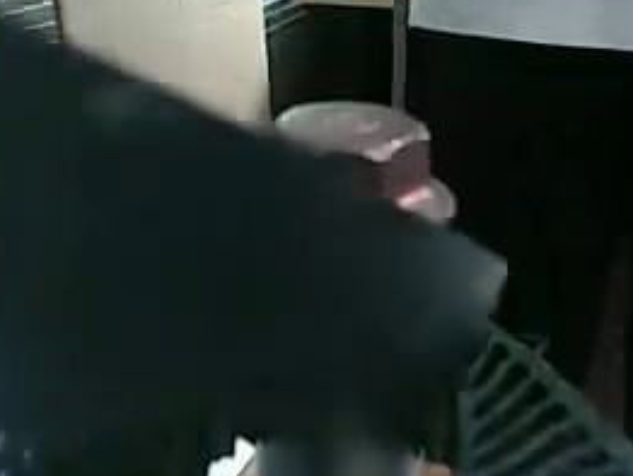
Query: If I'm looking through this camera, how far away is the spot at (138, 56)?
Result: 119.1 cm
Query: Not the pixel distance, the real one: how far is the spot at (566, 225) from the spot at (163, 37)?
Result: 55.4 cm
Query: Distance from camera: which is greater, the spot at (163, 37) or the spot at (462, 93)?
Result: The spot at (163, 37)
Query: Depth to the spot at (320, 457), please.
Result: 13.7 cm
Query: How far from the camera would you say the spot at (477, 83) is?
Result: 85.9 cm
Query: Give me the direct distance from the spot at (320, 457) to the spot at (477, 83).
Result: 74.9 cm
Query: What distance is the spot at (566, 225) from the camera at?
Result: 89.0 cm
Query: If I'm looking through this camera, how far away is the spot at (559, 218)?
Result: 88.6 cm
